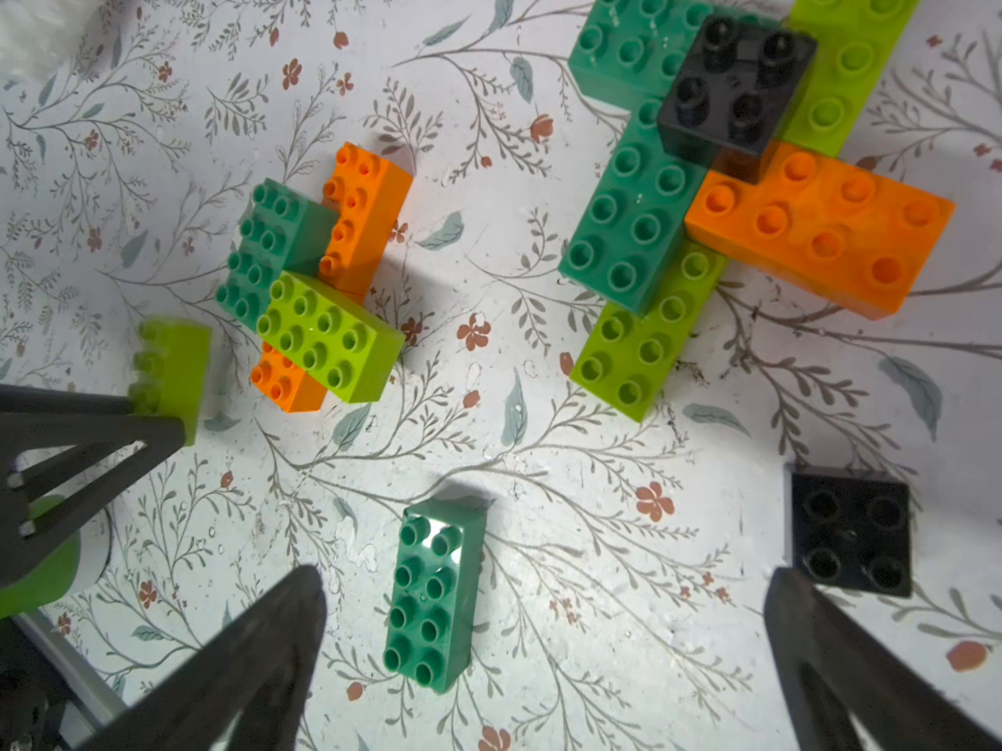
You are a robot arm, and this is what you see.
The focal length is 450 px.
In terms of depth, which comes first from the camera: the black square seen at (849, 530) or the lime green brick seen at (325, 332)?
a: the lime green brick
b: the black square
Answer: b: the black square
Along its longest axis, how long is the lime green brick seen at (325, 332)?
a: 3.8 centimetres
b: 6.7 centimetres
Answer: b: 6.7 centimetres
For a two-finger grasp, how wide is the lime green brick seen at (325, 332)?
a: 0.6 centimetres
b: 3.4 centimetres
c: 1.1 centimetres
d: 1.9 centimetres
Answer: b: 3.4 centimetres
Give the depth of the orange brick seen at (827, 225) relative to the camera.
a: 13.1 centimetres
b: 22.3 centimetres
Answer: a: 13.1 centimetres
